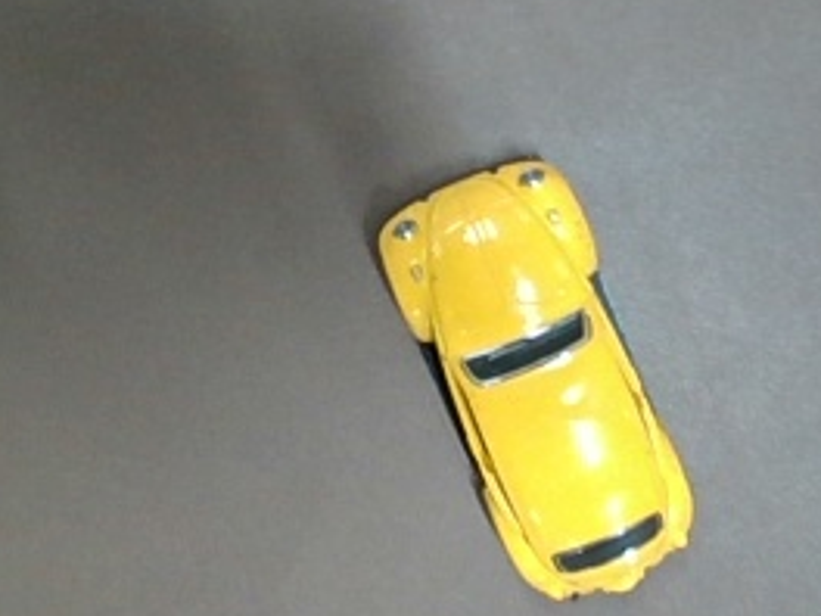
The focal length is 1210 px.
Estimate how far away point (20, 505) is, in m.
0.289
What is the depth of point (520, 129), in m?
0.291
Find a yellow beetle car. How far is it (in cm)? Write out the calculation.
Position in the image: (489, 259)
Edge pixels: (460, 182), (622, 590)
Span in the image = √((622 - 460)² + (590 - 182)²) = 439 px
Real span ≈ 10.3 cm
Depth = focal length × real span / span in the image = 1210 × 10.3 / 439 = 28.4 cm
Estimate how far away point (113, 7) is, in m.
0.280
